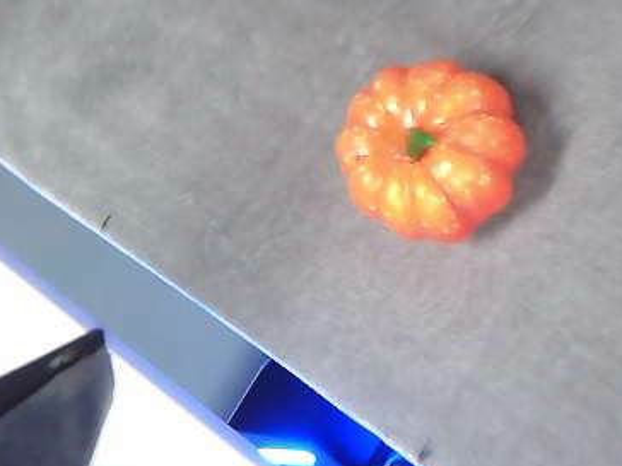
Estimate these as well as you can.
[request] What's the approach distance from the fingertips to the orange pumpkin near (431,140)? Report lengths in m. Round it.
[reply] 0.20
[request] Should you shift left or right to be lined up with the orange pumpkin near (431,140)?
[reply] right
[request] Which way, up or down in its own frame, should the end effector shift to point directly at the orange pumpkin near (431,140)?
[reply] down
